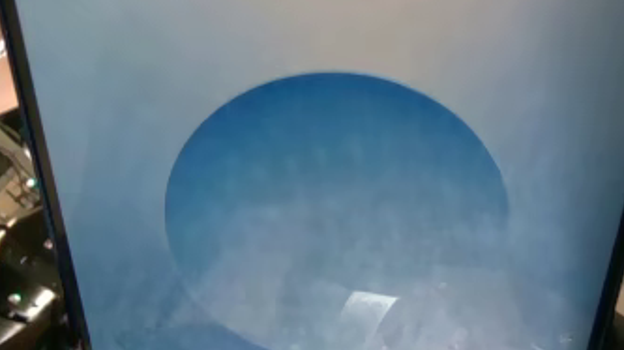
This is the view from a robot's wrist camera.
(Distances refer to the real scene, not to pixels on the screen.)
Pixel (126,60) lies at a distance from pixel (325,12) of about 28 mm.
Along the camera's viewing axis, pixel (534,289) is 95 mm out.
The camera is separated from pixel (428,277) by 96 mm.
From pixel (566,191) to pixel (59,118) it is 73 mm.
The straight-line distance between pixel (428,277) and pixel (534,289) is 17 mm.
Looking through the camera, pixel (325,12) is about 77 mm away.
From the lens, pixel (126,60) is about 82 mm away.
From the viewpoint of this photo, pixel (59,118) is 86 mm away.
